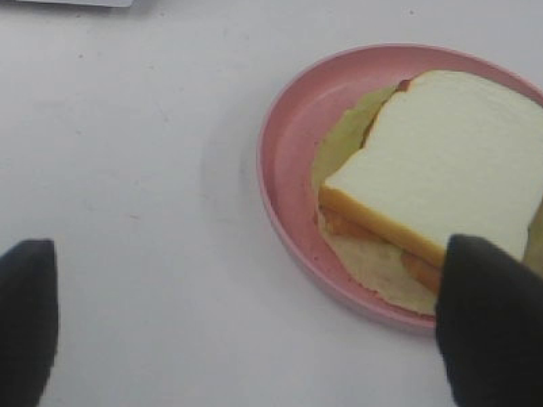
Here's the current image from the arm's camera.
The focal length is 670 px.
* **the sandwich at (446, 164) lateral side relative to the gripper:** right
* **the round pink plate at (290, 144) sideways correction:** 3 cm right
* **TCP advance needed to reach the sandwich at (446, 164):** 25 cm
* **TCP to the round pink plate at (290, 144) along tool axis:** 31 cm
